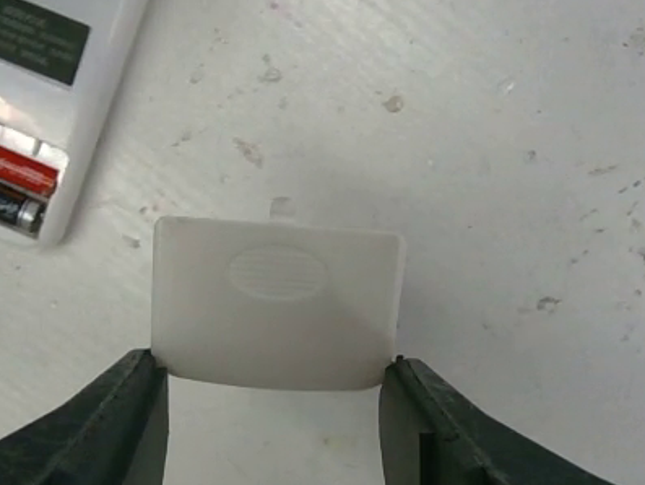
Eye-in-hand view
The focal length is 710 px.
**Question:** Give the depth of point <181, 222> relative to the camera. Round it. Reply in plain English.
**Answer:** Close to 5 inches.

**Question:** Could you check if point <25, 36> is closer to the camera than 10 inches?
**Answer:** yes

**Question:** Estimate the extra distance from the camera to point <432, 327> compared with point <38, 435>. Round it. Reply in plain English.
**Answer:** It's 5 inches farther away.

**Question:** Report the depth value at point <577, 127>. Round it. Reply in plain English.
**Answer:** The depth is 8 inches.

**Question:** Give me the range from the camera to point <226, 70>. Round it. Reply in plain English.
**Answer:** I'd say 8 inches.

**Question:** Please tell me the depth of point <439, 134> as seen from the camera. Round it. Reply in plain English.
**Answer:** The depth is 8 inches.

